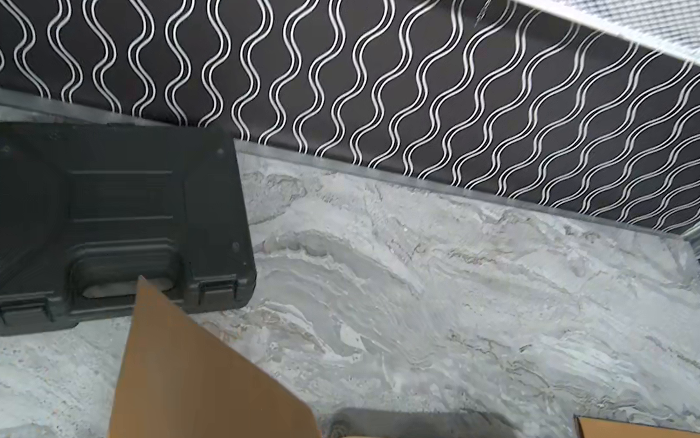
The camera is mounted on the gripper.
Q1. Depth estimate for pixel (538,318), please. I need it in millimeters. Roughly is fine.
A1. Approx. 585 millimetres.

Q2. What's the distance to pixel (619,340) from the camera position? I need it in millimeters. Roughly is fine.
A2. Approx. 616 millimetres.

Q3. What's the spatial distance between pixel (619,340) and pixel (312,39)? I need it in millimeters. Roughly is fine.
A3. Approx. 553 millimetres.

Q4. What is the distance between the camera and pixel (537,435)? I need it in millimeters. Roughly is fine.
A4. Approx. 491 millimetres.

Q5. How far does the camera sit from pixel (431,317)? I need it in millimeters. Roughly is fine.
A5. Approx. 525 millimetres.

Q6. is pixel (312,39) behind pixel (102,358) depth-wise
Yes or no?
A6. Yes.

